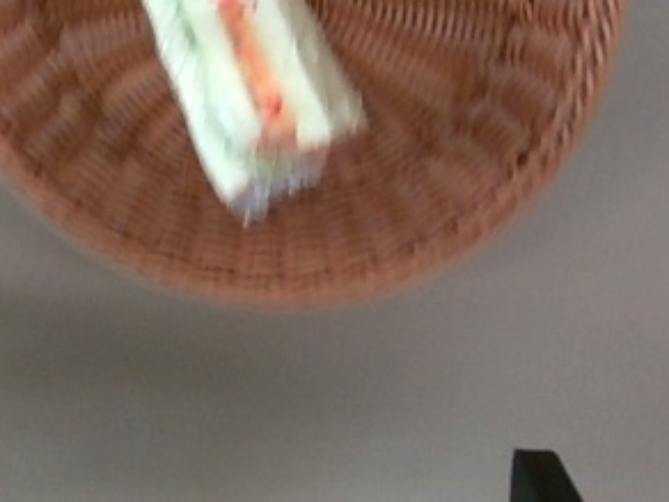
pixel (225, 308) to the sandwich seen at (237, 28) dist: 0.21 meters
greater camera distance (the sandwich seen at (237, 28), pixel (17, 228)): pixel (17, 228)
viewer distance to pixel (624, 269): 0.48 meters
